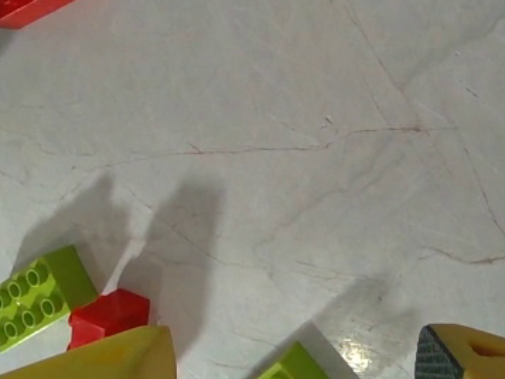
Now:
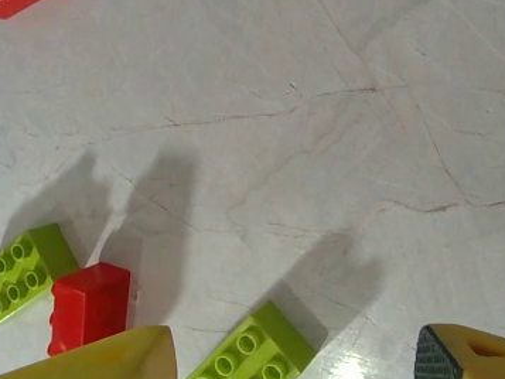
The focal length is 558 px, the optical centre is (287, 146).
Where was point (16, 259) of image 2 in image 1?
[31, 285]
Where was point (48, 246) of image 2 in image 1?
[64, 271]
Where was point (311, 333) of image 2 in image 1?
[341, 378]
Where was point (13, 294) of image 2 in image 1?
[28, 320]
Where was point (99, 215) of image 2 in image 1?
[118, 240]
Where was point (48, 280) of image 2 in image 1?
[65, 308]
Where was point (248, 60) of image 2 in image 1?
[279, 88]
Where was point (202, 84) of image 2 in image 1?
[229, 111]
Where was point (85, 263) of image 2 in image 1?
[103, 289]
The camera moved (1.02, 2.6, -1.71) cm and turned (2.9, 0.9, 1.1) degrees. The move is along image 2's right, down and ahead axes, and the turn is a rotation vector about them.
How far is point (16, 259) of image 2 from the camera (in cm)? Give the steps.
In image 1: (31, 285)
Lens distortion: small
With the camera's turn undone = (31, 285) rotated by (-2.9, -0.9, -1.1) degrees = (20, 322)
Parallax in y = 322 − 259 = 63 px
Pixels from centre = 322 − 146 = 176 px
Depth = (focal length × move down − pixels from centre × move ahead) / parallax = (558 × 2.6 − 176 × (-1.71)) / 63 = (1450.8 − (-300.96)) / 63 = 1751.76 / 63 = 27.8 cm
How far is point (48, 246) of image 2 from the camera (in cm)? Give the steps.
In image 1: (64, 271)
Lens distortion: small
With the camera's turn undone = (64, 271) rotated by (-2.9, -0.9, -1.1) degrees = (54, 306)
Parallax in y = 306 − 246 = 60 px
Pixels from centre = 306 − 146 = 160 px
Depth = (focal length × move down − pixels from centre × move ahead) / parallax = (558 × 2.6 − 160 × (-1.71)) / 60 = (1450.8 − (-273.6)) / 60 = 1724.4 / 60 = 28.7 cm
